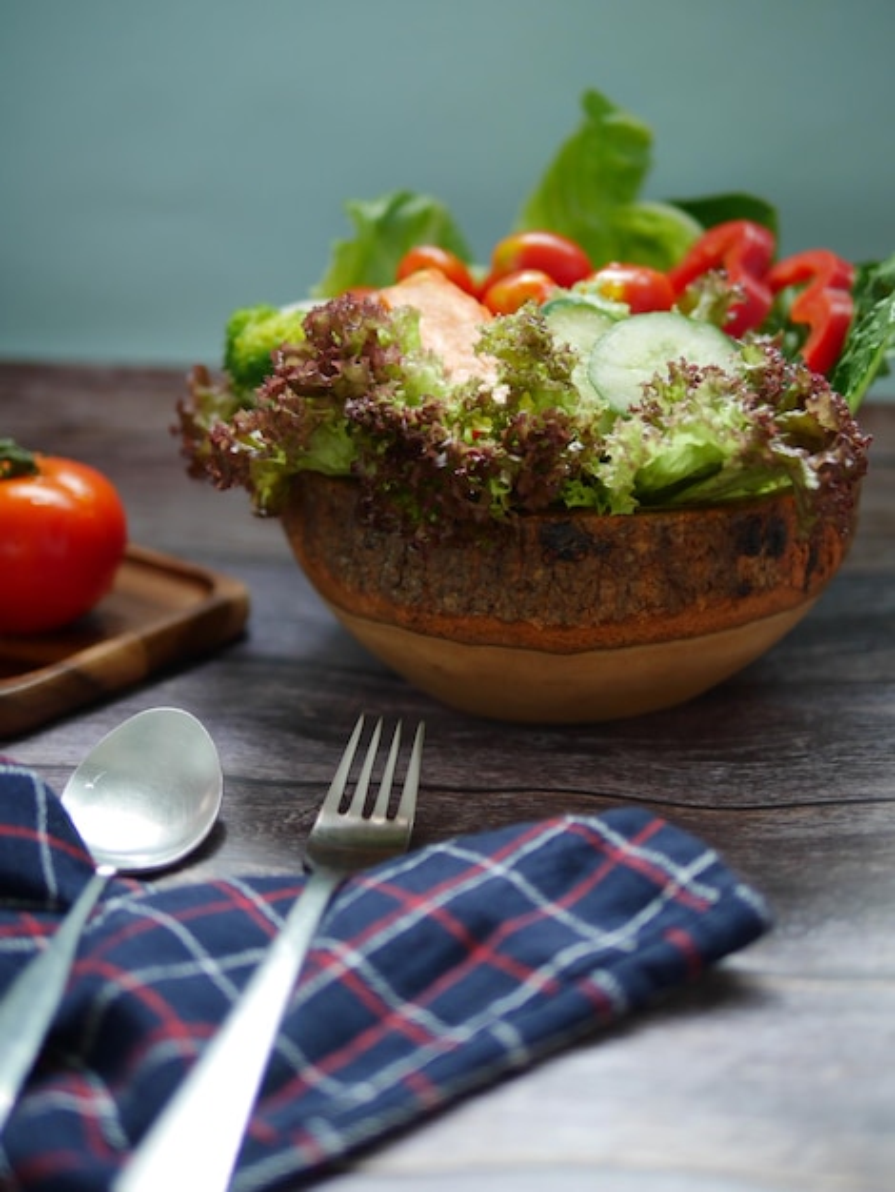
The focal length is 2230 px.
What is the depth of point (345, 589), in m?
0.692
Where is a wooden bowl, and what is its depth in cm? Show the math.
Location: (568, 600)
Edge pixels: (317, 589), (814, 600)
Size in pixels = sqrt((814 - 317)**2 + (600 - 589)**2) = 497 px
Real size ~ 15.0 cm
Depth = focal length * real size / size in pixels = 2230 * 15.0 / 497 = 67.3 cm
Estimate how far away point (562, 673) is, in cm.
67.7
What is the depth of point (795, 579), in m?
0.682
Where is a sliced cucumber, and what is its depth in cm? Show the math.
Location: (654, 353)
Edge pixels: (589, 370), (728, 336)
Size in pixels = sqrt((728 - 589)**2 + (370 - 336)**2) = 143 px
Real size ~ 4.2 cm
Depth = focal length * real size / size in pixels = 2230 * 4.2 / 143 = 65.5 cm
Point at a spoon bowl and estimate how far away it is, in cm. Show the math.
Location: (147, 791)
Edge pixels: (96, 863), (198, 722)
Size in pixels = sqrt((198 - 96)**2 + (863 - 722)**2) = 174 px
Real size ~ 4.9 cm
Depth = focal length * real size / size in pixels = 2230 * 4.9 / 174 = 62.8 cm
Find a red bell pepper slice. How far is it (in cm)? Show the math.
Location: (819, 301)
Edge pixels: (810, 250), (831, 368)
Size in pixels = sqrt((831 - 810)**2 + (368 - 250)**2) = 120 px
Real size ~ 4.1 cm
Depth = focal length * real size / size in pixels = 2230 * 4.1 / 120 = 76.2 cm
